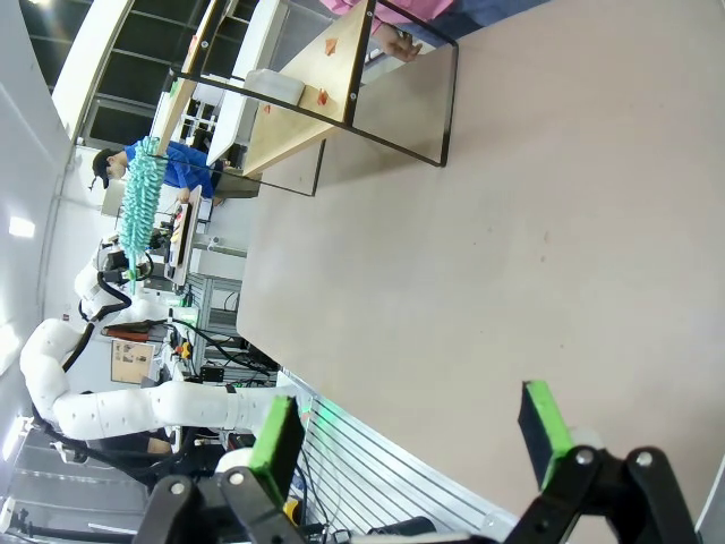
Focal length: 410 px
[request] I want to know how far the shelf at column 310, row 86 is from point column 338, row 468.
[reply] The distance is about 0.763 meters.
[request] Does the camera see point column 338, row 468 from a shorter distance than the shelf at column 310, row 86? Reply YES or NO.
[reply] NO
[request] Ranking point column 283, row 170 and point column 683, row 372 by distance from the camera, which comes out farther?
[reply] Point column 283, row 170 is the more distant one.
[request] Is it more than 0.6 meters from the camera to point column 250, row 313? Reply YES or NO.
[reply] YES
[request] What's the 3D distance point column 283, row 170 to point column 49, row 120?
[reply] Around 3.664 meters, point to point.
